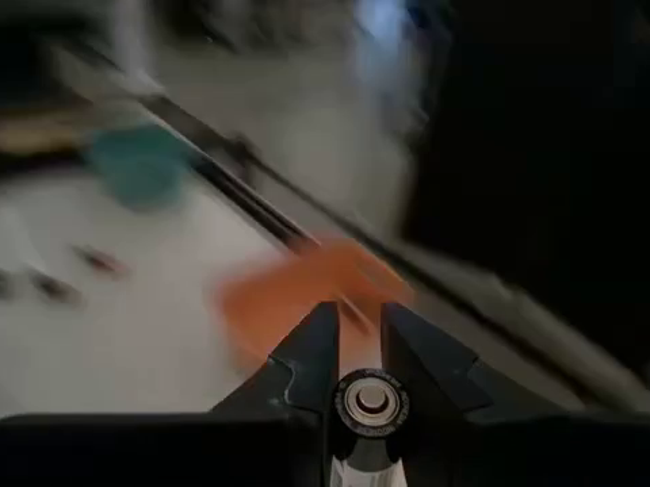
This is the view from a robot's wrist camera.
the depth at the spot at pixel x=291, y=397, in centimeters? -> About 6.1 cm
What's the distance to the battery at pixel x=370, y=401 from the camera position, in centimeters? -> About 8.1 cm
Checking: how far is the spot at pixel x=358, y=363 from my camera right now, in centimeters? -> About 37.5 cm
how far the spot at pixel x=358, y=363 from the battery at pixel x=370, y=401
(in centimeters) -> About 30.4 cm
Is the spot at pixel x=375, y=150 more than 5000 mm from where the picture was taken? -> No
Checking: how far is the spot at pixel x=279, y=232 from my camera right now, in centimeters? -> About 50.8 cm
